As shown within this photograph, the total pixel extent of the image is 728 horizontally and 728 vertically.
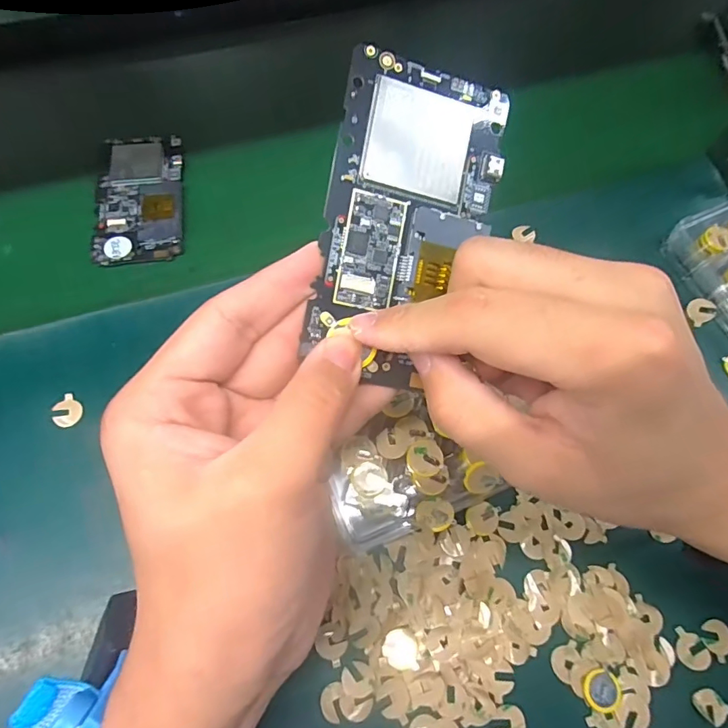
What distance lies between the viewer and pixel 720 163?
0.382 metres

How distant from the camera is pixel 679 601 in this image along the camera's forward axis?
10.88 inches

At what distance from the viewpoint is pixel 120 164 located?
15.11 inches

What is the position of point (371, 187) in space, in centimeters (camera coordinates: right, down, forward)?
(0.3, -6.9, 18.5)

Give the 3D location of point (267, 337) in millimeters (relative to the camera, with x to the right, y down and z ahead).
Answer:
(-37, -10, 179)

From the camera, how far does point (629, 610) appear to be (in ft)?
0.889

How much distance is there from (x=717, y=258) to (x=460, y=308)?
0.981ft

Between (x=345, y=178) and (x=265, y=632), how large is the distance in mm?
158

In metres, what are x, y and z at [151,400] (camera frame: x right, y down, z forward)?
(-0.069, 0.012, 0.153)

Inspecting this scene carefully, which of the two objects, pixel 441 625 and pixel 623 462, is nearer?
pixel 623 462

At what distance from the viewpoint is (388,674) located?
25.4 centimetres

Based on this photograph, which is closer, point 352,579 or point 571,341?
point 571,341

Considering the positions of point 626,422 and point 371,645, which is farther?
point 371,645

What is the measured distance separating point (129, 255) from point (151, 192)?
0.057 metres

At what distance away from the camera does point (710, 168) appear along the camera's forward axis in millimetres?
387

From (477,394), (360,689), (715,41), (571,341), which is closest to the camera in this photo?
(571,341)

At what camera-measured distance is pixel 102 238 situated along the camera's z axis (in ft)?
1.199

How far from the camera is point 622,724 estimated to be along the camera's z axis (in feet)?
0.822

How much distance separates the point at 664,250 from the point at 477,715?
0.345 metres

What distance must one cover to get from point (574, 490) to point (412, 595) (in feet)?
0.481

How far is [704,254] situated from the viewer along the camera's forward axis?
1.130 feet

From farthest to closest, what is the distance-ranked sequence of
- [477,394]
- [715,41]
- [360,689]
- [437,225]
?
[715,41] > [360,689] > [437,225] > [477,394]

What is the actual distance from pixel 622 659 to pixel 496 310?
234 millimetres
